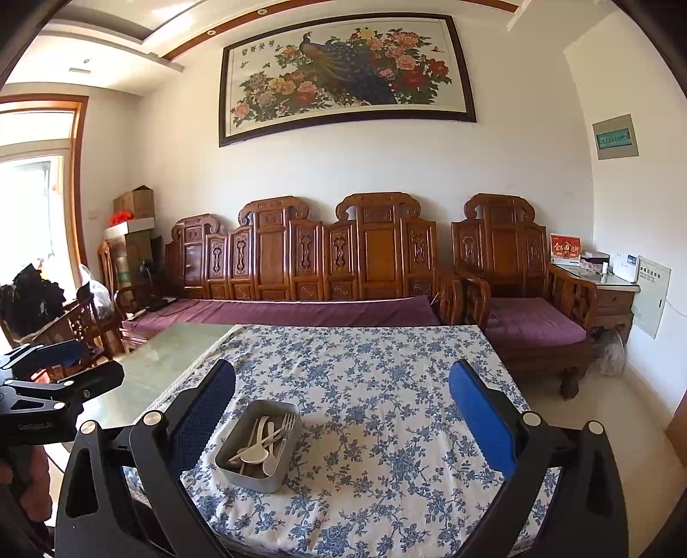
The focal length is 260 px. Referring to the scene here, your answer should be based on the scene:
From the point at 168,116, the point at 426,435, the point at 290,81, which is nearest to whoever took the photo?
the point at 426,435

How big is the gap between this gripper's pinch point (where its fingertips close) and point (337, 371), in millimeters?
639

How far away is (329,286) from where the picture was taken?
1.656 meters

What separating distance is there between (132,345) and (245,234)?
1179 millimetres

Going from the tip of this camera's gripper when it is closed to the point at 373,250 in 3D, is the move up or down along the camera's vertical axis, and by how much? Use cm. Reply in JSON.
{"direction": "up", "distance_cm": 27.8}

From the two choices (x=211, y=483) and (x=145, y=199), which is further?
(x=145, y=199)

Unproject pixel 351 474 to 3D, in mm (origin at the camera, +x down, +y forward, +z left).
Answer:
(339, 401, -18)

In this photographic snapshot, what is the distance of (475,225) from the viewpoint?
1.463 m

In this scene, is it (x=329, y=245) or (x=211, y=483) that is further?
(x=329, y=245)

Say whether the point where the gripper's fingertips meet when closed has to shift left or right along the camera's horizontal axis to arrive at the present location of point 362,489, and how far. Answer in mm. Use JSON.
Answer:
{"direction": "right", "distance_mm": 35}

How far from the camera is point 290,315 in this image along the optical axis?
1.442 meters

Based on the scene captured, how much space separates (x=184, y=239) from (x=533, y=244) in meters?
2.571

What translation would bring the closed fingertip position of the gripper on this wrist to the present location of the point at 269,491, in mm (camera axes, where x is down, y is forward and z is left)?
(318, 223, 127)

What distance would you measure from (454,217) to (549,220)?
0.746 meters

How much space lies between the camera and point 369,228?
5.214 ft

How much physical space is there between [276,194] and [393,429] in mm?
1618

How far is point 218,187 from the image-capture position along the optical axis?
1739 mm

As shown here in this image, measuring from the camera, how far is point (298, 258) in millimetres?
1683

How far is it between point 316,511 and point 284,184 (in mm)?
1754

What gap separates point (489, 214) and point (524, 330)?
0.805 meters

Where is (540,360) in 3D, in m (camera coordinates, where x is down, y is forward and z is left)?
(0.323, 0.921, -0.904)

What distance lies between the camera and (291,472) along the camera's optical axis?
40.6 cm

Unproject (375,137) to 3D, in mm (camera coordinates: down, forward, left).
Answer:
(-964, 1475, -216)

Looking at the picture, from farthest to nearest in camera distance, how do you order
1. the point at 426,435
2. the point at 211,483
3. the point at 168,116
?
the point at 168,116, the point at 426,435, the point at 211,483

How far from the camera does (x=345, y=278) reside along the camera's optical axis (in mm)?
1634

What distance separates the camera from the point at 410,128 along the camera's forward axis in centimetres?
141.5
